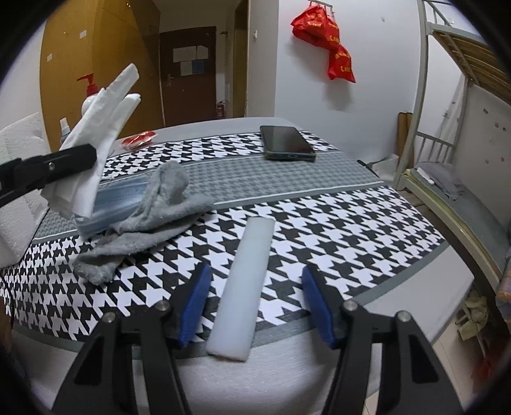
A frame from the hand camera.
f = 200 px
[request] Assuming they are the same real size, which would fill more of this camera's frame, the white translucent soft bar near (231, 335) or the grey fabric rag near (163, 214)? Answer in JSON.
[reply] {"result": "the white translucent soft bar"}
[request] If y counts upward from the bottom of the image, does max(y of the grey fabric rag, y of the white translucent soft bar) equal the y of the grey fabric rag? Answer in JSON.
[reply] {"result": "yes"}
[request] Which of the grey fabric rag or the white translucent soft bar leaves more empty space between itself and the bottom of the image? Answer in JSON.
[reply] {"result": "the grey fabric rag"}
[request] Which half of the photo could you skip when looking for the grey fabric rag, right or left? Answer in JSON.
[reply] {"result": "right"}
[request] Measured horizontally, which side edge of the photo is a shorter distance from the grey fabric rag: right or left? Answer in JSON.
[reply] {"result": "left"}
